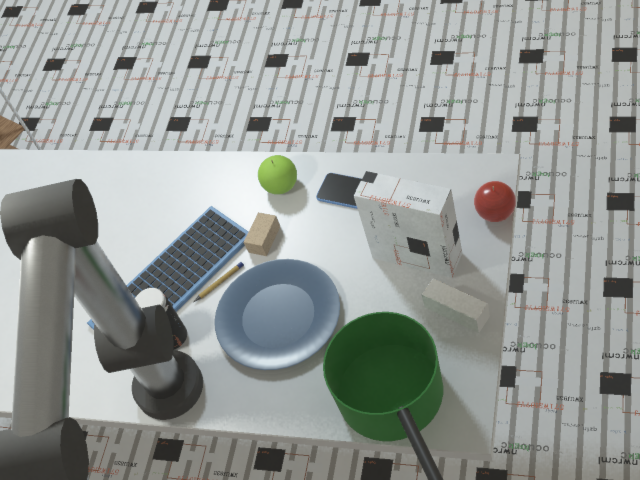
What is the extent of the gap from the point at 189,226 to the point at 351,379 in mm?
518

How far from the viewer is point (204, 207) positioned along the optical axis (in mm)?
2198

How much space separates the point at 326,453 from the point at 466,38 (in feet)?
4.74

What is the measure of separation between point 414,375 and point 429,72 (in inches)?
61.53

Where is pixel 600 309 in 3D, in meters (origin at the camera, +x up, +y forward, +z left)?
(-0.177, 2.610, -0.715)

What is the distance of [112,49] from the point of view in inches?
141.26

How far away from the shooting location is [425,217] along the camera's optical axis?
1826 mm

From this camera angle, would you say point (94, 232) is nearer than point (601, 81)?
Yes

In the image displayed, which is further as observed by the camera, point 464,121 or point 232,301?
point 464,121

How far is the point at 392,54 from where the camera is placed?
10.781 ft

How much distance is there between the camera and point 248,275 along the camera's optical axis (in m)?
2.05

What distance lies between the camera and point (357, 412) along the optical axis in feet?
5.64

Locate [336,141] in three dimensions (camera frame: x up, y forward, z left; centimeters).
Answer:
(30.1, 312.4, -5.0)

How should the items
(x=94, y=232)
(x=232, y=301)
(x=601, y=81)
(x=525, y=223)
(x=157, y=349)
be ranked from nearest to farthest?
(x=94, y=232) < (x=157, y=349) < (x=232, y=301) < (x=525, y=223) < (x=601, y=81)

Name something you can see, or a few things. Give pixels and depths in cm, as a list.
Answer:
- box (262,234): 207.3 cm
- pot (386,380): 186.4 cm

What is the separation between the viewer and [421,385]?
184.4 cm

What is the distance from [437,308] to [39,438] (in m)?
0.80

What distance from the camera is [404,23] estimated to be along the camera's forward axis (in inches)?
132.12
